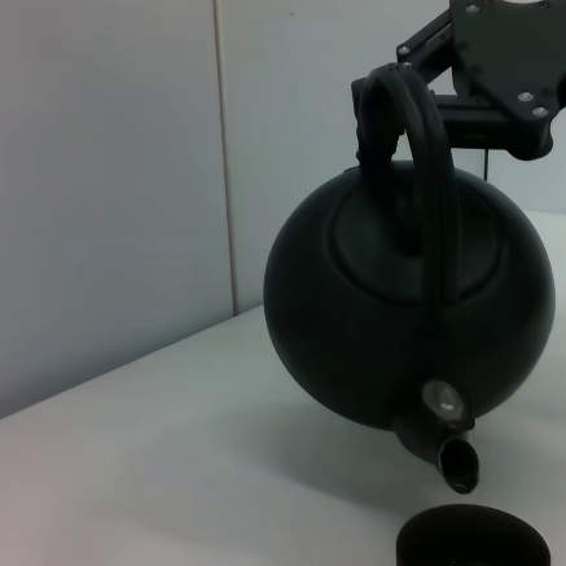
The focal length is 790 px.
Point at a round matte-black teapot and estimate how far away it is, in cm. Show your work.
Position in the image: (409, 294)
Opposite edges: (298, 208), (546, 339)
Size in the image = sqrt((546 - 298)^2 + (339 - 208)^2) = 280 px
Real size ≈ 11.1 cm
Depth = focal length * real size / size in the image = 790 * 11.1 / 280 = 31.3 cm
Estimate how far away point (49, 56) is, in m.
0.429
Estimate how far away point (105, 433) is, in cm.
41.9
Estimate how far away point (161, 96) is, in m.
0.492
